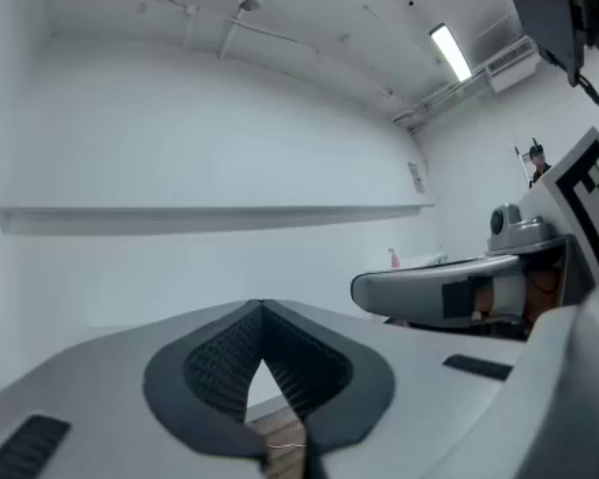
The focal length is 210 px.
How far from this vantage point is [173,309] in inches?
46.01

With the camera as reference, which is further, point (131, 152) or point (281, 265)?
point (281, 265)

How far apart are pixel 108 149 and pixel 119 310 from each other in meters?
1.02

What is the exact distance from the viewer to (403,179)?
2.91 m

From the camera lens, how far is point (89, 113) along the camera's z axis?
0.75m

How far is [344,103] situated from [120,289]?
312.2cm

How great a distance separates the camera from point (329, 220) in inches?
81.90

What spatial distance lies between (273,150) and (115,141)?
3.937 ft

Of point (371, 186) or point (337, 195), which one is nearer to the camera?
point (337, 195)

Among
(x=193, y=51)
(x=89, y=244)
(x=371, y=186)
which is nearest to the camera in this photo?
(x=89, y=244)

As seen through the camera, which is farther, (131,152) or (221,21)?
(221,21)

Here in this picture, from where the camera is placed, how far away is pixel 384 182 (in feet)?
8.36

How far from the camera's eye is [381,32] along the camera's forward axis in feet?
5.31

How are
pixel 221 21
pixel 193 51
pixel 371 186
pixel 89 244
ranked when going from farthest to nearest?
pixel 371 186 > pixel 193 51 > pixel 221 21 > pixel 89 244

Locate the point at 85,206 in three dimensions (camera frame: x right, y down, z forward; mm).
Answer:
(-1187, -131, 771)

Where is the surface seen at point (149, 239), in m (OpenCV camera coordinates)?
(-0.955, 0.033, 1.117)

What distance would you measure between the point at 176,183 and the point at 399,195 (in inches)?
106.03

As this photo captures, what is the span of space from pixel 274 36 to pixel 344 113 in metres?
1.33

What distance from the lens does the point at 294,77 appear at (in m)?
1.93

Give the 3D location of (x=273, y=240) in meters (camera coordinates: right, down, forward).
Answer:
(-0.209, 0.014, 1.678)

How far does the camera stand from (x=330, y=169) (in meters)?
1.97

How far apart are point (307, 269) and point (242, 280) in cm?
61.0

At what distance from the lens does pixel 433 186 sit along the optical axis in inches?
142.40
